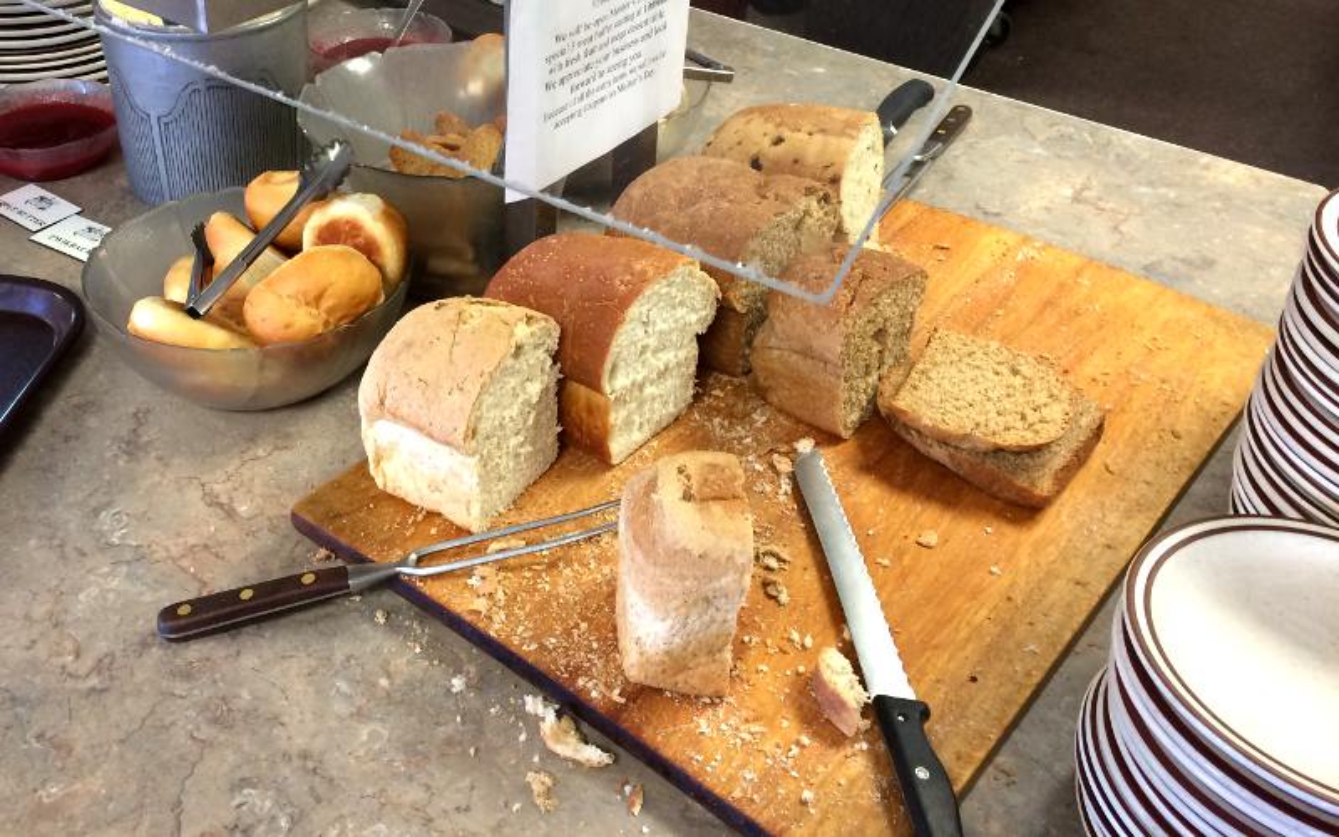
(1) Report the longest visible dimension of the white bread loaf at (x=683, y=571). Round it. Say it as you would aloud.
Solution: six inches
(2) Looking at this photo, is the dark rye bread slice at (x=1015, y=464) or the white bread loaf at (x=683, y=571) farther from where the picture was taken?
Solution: the dark rye bread slice
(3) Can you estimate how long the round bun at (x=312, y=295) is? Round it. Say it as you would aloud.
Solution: four inches
